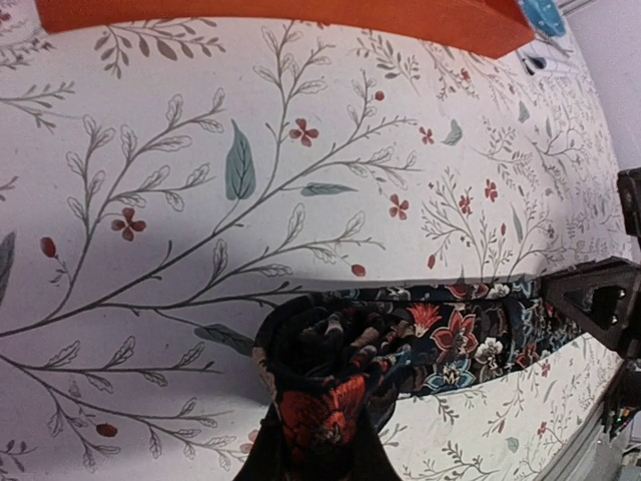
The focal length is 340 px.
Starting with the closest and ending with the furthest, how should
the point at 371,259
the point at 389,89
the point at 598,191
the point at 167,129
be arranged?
the point at 167,129 → the point at 371,259 → the point at 389,89 → the point at 598,191

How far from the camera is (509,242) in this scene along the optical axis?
8.79 inches

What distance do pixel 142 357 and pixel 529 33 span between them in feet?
1.104

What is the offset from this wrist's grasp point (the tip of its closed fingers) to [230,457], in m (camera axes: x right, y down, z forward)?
(-0.036, 0.040, 0.025)

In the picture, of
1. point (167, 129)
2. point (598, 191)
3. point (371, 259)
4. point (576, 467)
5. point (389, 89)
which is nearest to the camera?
point (167, 129)

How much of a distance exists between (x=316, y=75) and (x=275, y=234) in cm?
8.6

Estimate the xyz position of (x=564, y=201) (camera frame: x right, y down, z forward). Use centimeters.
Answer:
(25.6, -3.5, 28.9)

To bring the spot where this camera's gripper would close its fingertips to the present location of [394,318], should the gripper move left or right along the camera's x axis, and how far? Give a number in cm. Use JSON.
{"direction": "right", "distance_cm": 3.4}

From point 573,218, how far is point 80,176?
0.414m

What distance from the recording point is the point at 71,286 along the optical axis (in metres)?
0.101

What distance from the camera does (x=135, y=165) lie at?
11.8cm

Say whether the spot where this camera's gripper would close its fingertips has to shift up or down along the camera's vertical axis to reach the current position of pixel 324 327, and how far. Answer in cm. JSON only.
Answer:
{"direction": "up", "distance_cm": 2.1}

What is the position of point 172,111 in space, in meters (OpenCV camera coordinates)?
(-0.060, -0.051, 0.127)

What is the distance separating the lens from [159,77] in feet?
0.410

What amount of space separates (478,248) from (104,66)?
8.99 inches

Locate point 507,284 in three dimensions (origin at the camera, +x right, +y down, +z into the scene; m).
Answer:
(0.131, 0.033, 0.210)

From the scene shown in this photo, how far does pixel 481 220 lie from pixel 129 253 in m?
0.203

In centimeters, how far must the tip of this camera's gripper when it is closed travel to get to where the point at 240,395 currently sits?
4.6

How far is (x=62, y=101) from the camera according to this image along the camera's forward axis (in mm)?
104

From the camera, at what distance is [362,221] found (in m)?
0.163

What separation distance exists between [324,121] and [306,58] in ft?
0.122

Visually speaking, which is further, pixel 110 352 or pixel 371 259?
pixel 371 259

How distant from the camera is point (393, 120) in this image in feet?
0.598

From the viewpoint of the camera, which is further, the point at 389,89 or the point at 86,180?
the point at 389,89

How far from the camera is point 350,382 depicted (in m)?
0.068

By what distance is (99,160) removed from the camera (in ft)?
0.364

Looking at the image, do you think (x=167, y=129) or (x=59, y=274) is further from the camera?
(x=167, y=129)
